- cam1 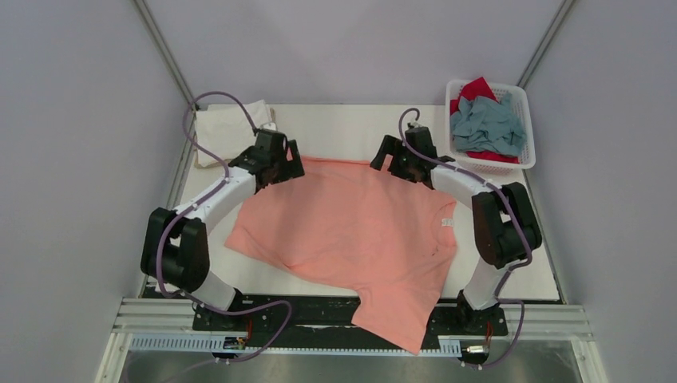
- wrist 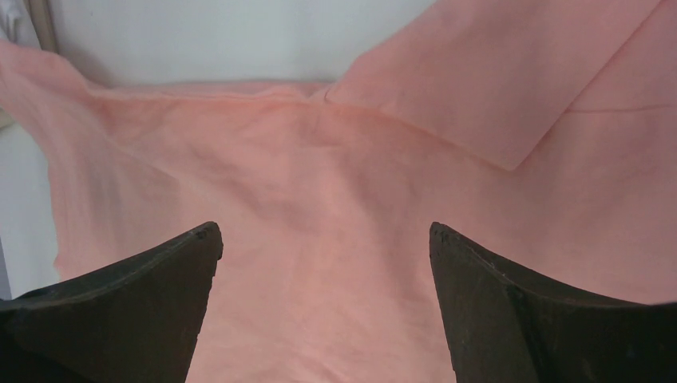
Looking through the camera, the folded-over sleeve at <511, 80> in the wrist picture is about 0.165 m away.
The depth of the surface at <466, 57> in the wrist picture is 0.173 m.
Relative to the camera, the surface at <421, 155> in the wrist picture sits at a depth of 0.192 m.
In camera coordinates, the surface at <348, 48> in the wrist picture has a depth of 0.203 m.
